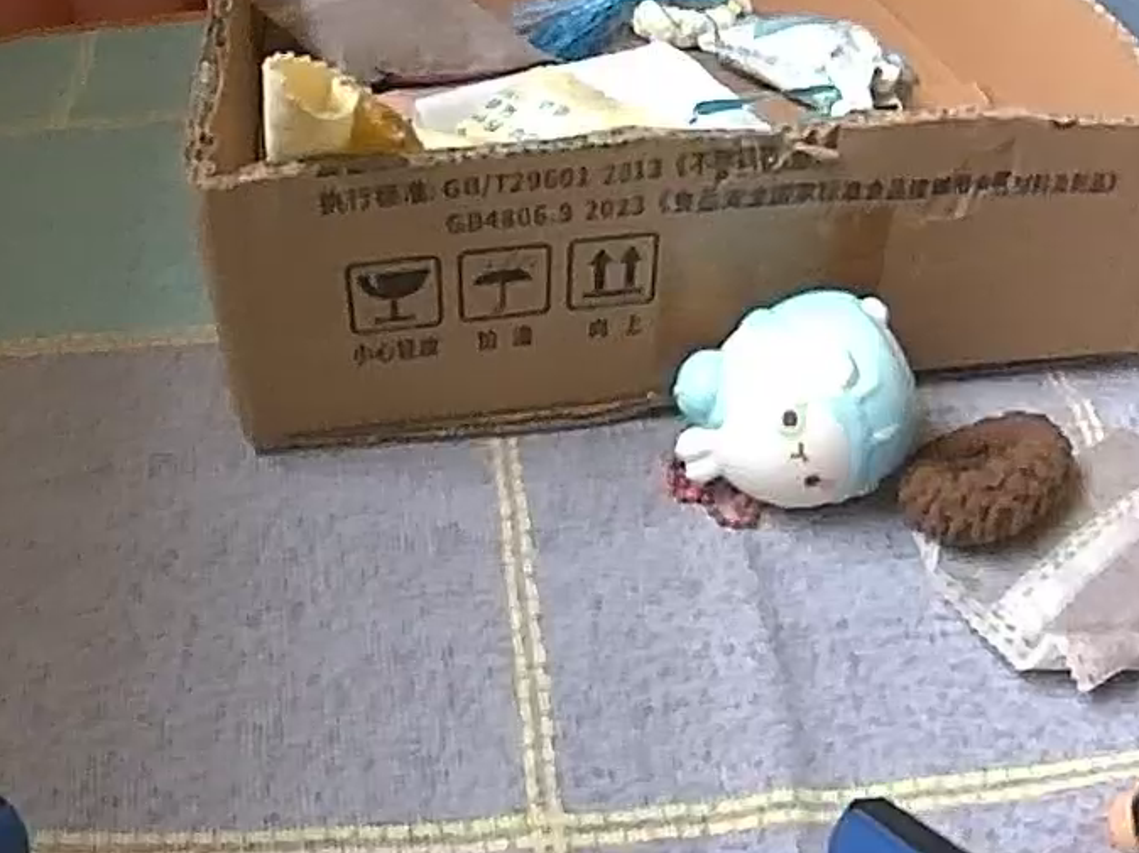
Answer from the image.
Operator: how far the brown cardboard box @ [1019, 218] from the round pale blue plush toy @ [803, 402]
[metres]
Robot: 0.081 metres
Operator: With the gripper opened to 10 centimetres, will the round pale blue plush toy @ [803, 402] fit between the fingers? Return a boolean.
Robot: True
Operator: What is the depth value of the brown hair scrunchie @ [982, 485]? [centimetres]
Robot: 24.5 centimetres
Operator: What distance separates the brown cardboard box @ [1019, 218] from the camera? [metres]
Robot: 0.270 metres
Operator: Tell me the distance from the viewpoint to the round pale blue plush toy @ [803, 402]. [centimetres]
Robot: 25.1 centimetres
